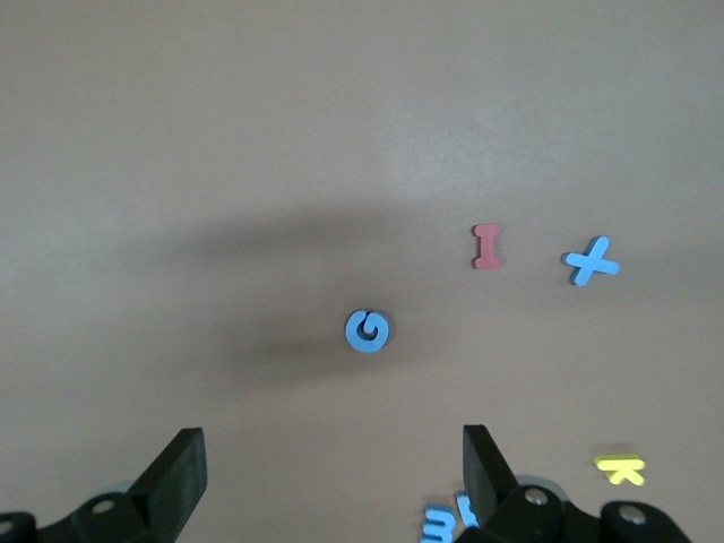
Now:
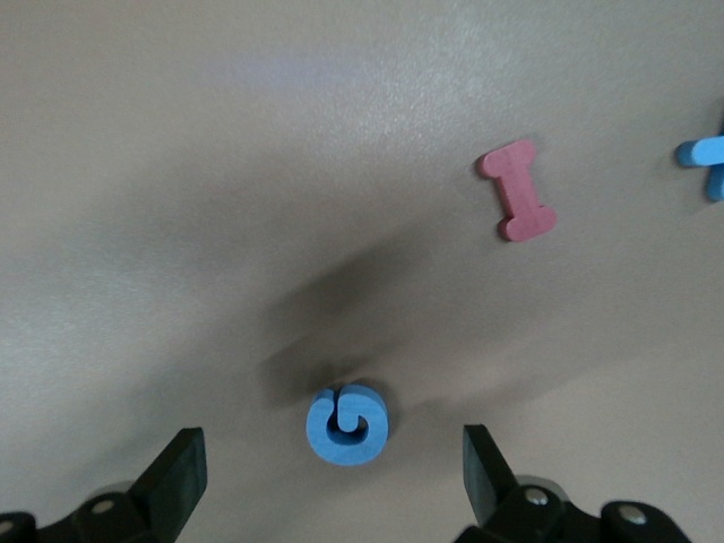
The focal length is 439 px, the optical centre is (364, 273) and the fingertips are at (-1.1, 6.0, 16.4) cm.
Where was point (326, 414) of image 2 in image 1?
[359, 319]
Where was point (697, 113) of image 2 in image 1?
[577, 240]
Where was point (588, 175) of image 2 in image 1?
[521, 251]
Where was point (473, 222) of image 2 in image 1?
[462, 253]
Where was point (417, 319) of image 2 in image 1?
[418, 286]
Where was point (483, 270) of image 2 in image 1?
[460, 277]
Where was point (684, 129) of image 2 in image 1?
[569, 246]
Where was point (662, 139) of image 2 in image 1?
[558, 247]
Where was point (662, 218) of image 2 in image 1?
[548, 283]
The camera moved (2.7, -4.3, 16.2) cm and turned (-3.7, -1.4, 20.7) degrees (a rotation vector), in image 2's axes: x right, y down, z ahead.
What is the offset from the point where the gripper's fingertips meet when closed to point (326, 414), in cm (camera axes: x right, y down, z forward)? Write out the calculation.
In image 1: (359, 319)
Lens distortion: small
Without the rotation = (359, 319) rotated by (3.7, 1.4, -20.7) degrees = (381, 288)
Disparity in y = 288 - 414 = -126 px
Pixels from centre = 288 - 273 = 15 px
Depth = (focal length * move down - pixels from centre * move ahead) / disparity = (439 * (-4.3) - 15 * 16.2) / (-126) = (-1887.7 - 243) / (-126) = -2130.7 / (-126) = 16.9 cm
Right of the camera = (x - centre x) * depth / focal length = (326 - 364) * 16.9 / 439 = -1.5 cm
Down from the camera = (y - centre y) * depth / focal length = (414 - 273) * 16.9 / 439 = 5.4 cm
From the fingertips = (right, down, depth) - fingertips = (-1.5, 5.4, 16.9) - (-1.1, 6.0, 16.4) = (-0.4, -0.6, 0.5) cm
Between the fingers? maybe
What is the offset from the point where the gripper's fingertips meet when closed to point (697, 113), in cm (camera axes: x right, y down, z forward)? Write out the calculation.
In image 1: (577, 240)
Lens distortion: small
Without the rotation = (577, 240) rotated by (3.7, 1.4, -20.7) degrees = (562, 134)
Disparity in x = 562 - 697 = -135 px
Pixels from centre = 562 - 364 = 198 px
Depth = (focal length * move right - pixels from centre * move ahead) / disparity = (439 * 2.7 - 198 * 16.2) / (-135) = (1185.3 - 3207.6) / (-135) = -2022.3 / (-135) = 15.0 cm
Right of the camera = (x - centre x) * depth / focal length = (697 - 364) * 15.0 / 439 = 11.4 cm
Down from the camera = (y - centre y) * depth / focal length = (113 - 273) * 15.0 / 439 = -5.5 cm
From the fingertips = (right, down, depth) - fingertips = (11.4, -5.5, 15.0) - (-1.1, 6.0, 16.4) = (12.5, -11.5, -1.4) cm
Between the fingers? no
